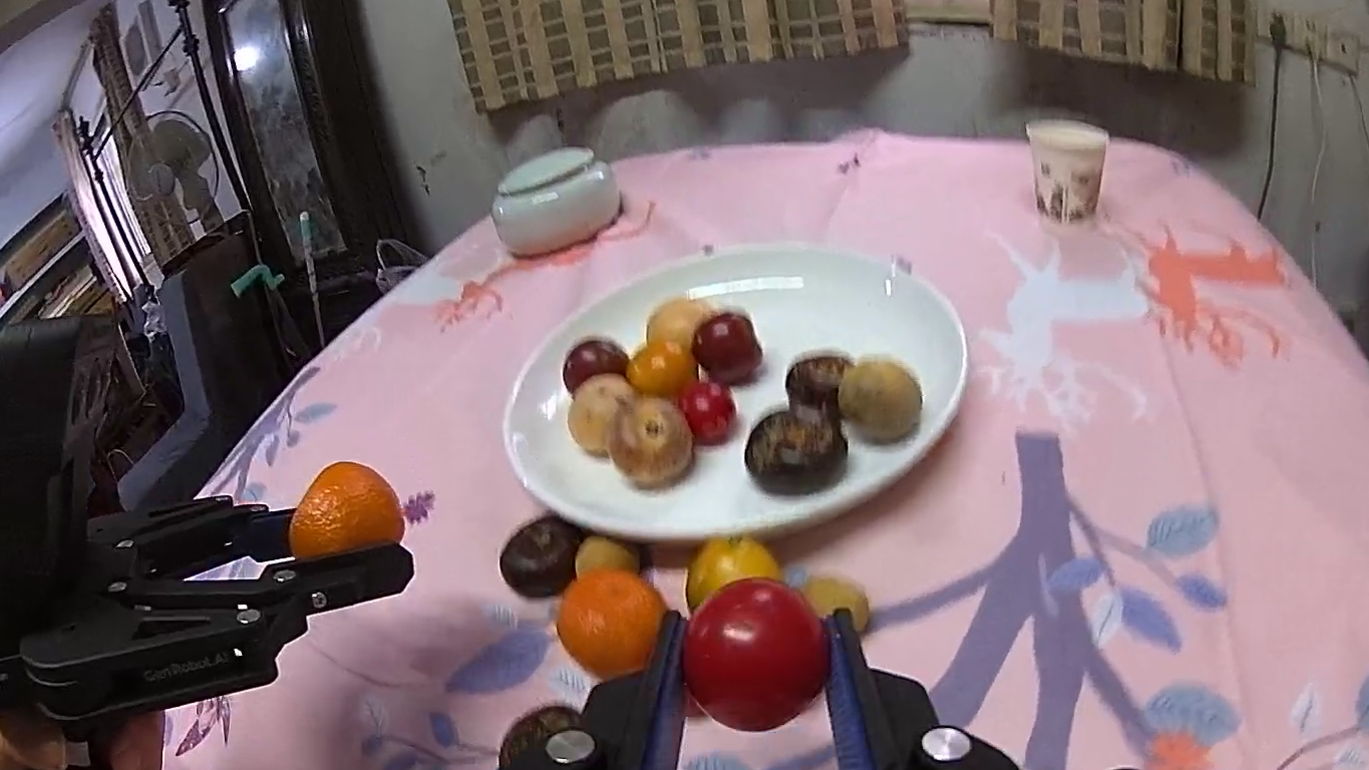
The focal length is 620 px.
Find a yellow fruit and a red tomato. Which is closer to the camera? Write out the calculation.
Yellow fruit: pixel (720, 562), depth ≈ 22.5 cm
Red tomato: pixel (754, 644), depth ≈ 10.2 cm
Compare the depths: 10.2 < 22.5
Closer to the camera: red tomato
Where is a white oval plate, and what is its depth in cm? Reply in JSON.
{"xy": [804, 296], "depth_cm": 39.7}
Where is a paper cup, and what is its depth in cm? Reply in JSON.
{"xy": [1066, 150], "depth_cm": 39.9}
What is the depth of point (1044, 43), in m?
0.744
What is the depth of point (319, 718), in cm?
23.1
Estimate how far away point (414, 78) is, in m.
1.134
